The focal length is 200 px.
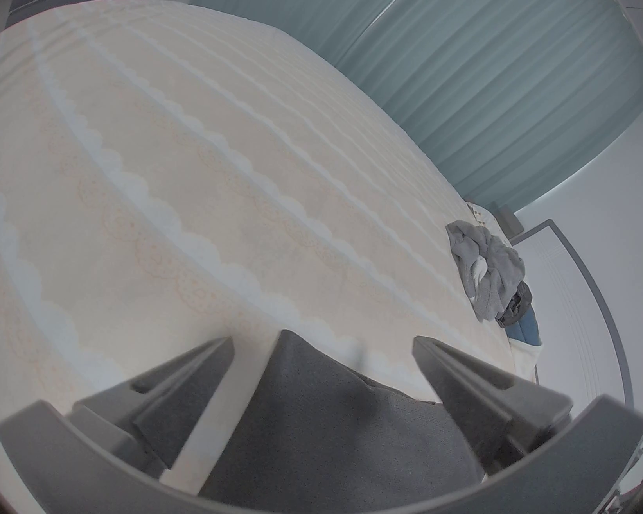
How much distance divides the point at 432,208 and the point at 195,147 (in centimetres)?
46.3

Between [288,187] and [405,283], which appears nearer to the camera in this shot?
[288,187]

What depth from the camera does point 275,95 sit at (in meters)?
0.230

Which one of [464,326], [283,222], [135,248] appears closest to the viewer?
[135,248]

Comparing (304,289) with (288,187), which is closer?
(304,289)

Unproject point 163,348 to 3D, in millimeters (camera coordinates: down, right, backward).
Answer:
(42, -69, -72)

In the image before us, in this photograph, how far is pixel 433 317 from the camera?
0.697ft

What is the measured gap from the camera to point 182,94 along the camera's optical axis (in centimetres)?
13.3

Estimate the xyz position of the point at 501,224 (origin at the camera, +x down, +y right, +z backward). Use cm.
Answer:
(-21.8, 133.1, -118.7)

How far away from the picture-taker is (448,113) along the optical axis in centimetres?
99.1

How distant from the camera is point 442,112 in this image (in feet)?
3.280

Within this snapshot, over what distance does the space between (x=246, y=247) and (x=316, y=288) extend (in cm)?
5.3

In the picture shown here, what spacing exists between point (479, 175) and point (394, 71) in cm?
93.6

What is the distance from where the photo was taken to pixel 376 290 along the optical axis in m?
0.173

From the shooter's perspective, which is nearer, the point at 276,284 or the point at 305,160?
the point at 276,284

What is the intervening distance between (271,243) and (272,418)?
0.322 ft

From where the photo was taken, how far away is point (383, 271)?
19.2 cm

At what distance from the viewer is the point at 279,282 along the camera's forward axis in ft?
0.398

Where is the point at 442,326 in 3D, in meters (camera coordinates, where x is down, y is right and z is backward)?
(0.086, 0.145, -0.218)

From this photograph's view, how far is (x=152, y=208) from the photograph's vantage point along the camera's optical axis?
9.1 centimetres

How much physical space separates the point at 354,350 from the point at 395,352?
4.6cm

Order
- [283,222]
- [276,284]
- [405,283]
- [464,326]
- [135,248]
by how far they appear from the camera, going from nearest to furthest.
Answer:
[135,248]
[276,284]
[283,222]
[405,283]
[464,326]

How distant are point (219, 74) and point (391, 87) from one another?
1.327 meters
